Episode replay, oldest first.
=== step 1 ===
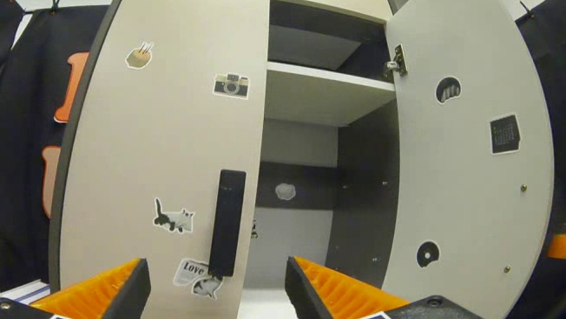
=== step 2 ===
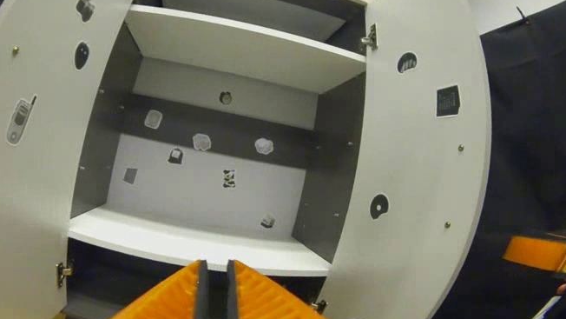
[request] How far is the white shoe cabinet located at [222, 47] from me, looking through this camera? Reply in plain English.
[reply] Looking through the camera, the white shoe cabinet located at [222, 47] is about 19.2 cm away.
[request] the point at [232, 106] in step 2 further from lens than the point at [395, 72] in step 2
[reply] yes
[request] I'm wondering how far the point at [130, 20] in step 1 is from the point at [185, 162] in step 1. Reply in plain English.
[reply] Going straight from the point at [185, 162] in step 1 to the point at [130, 20] in step 1 covers 27.7 cm.
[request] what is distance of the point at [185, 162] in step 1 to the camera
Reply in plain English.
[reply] The photo places the point at [185, 162] in step 1 at a depth of 33.4 cm.
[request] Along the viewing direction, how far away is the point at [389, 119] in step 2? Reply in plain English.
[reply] From where the picture was taken, the point at [389, 119] in step 2 is about 15.8 cm away.
